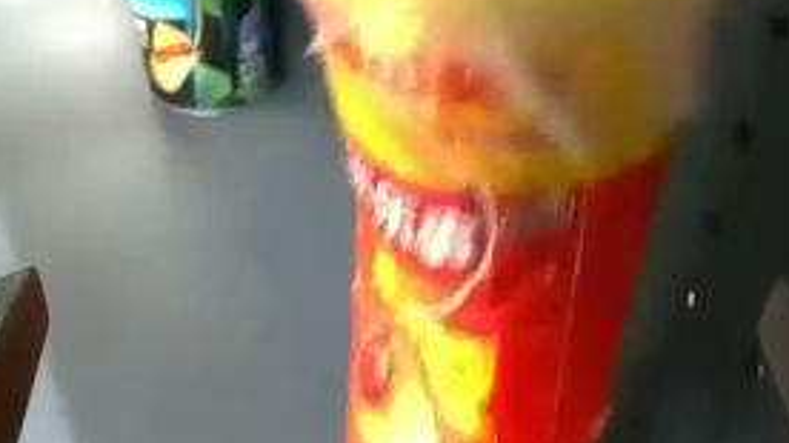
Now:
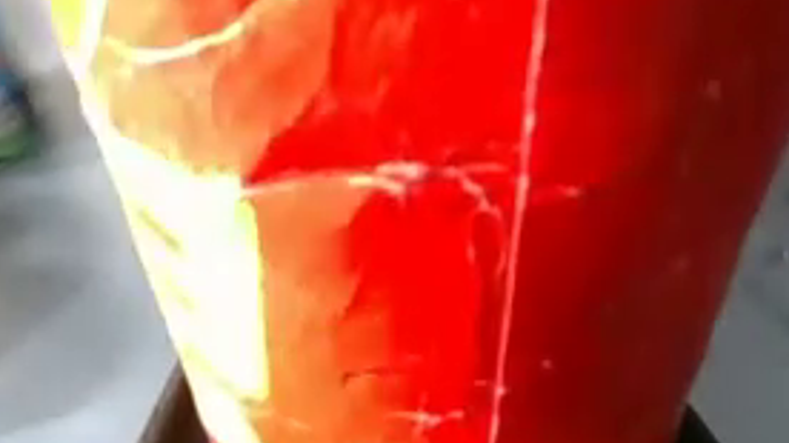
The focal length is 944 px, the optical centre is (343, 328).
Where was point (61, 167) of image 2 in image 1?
out of view
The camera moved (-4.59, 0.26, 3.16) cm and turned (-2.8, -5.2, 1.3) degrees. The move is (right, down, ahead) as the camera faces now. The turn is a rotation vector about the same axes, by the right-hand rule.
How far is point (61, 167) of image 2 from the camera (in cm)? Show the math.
Same point in image 1: out of view, so can't triangulate
Depth by eye ≈ 40.3 cm
